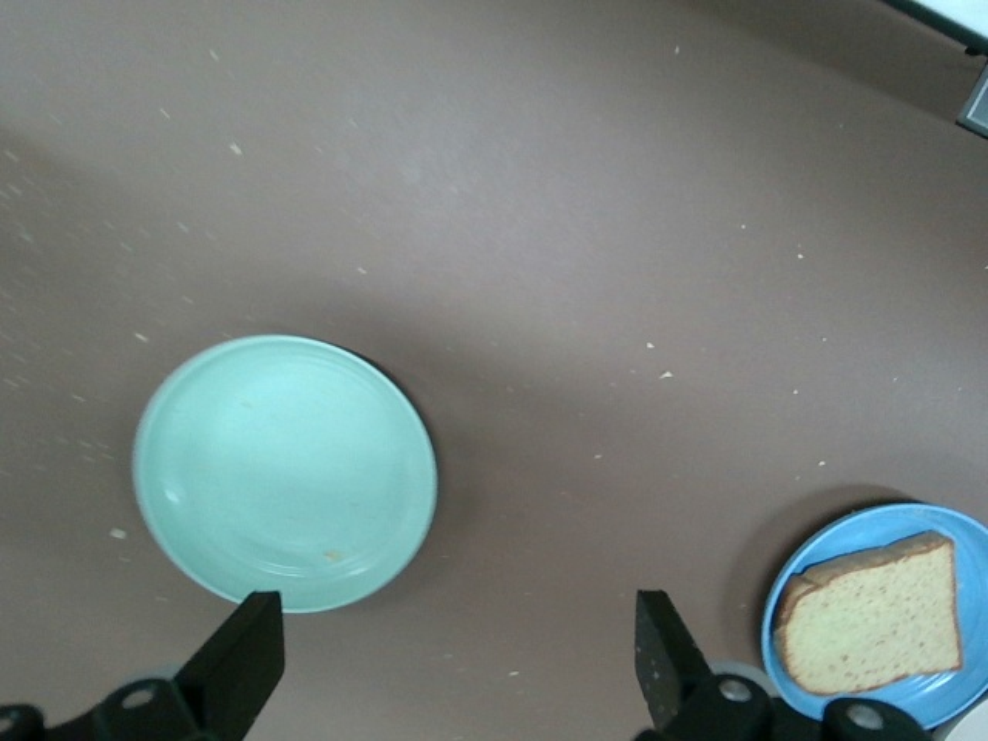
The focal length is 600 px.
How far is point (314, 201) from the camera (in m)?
0.39
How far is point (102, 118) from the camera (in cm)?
37.3
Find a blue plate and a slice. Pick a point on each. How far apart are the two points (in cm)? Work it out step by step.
Blue plate: pixel (286, 462), depth ≈ 42.0 cm
Slice: pixel (866, 621), depth ≈ 44.7 cm
Gap across the image ≈ 44.4 cm
Depth gap = 44.7 - 42.0 = 2.7 cm
Straight-line distance = √(gap across the image² + depth gap²) = √(44.4² + 2.7²) = 44.5 cm
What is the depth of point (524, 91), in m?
0.38
